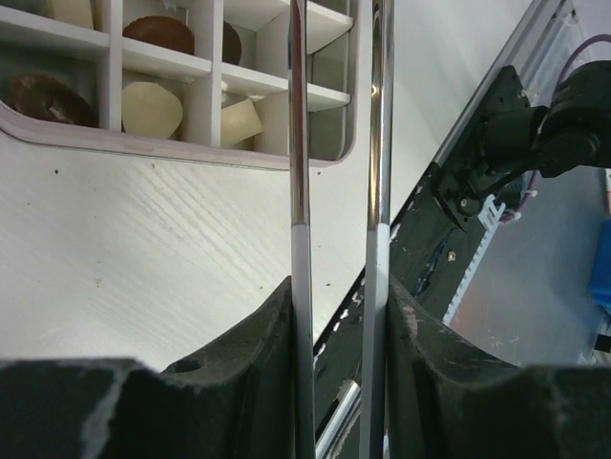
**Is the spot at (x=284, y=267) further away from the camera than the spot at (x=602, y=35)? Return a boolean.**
False

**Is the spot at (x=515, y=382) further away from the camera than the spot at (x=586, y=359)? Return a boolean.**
False

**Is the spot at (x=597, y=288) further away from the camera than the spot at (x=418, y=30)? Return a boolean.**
True

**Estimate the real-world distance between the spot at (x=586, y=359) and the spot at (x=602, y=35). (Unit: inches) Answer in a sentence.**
I'd say 19.8 inches.

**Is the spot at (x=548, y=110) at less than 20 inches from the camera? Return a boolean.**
True

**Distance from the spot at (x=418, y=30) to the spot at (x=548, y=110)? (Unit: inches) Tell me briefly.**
5.4 inches or so.

